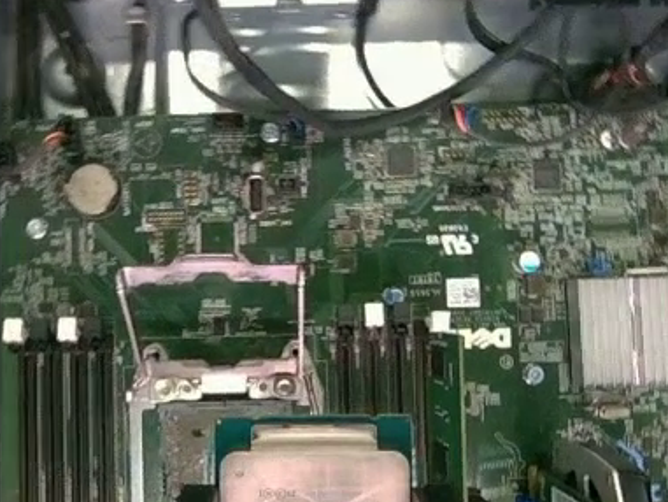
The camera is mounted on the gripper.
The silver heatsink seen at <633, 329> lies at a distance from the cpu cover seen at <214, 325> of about 0.160 meters.
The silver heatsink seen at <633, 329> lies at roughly 0.272 meters from the camera.
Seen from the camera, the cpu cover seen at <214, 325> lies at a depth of 0.271 meters.
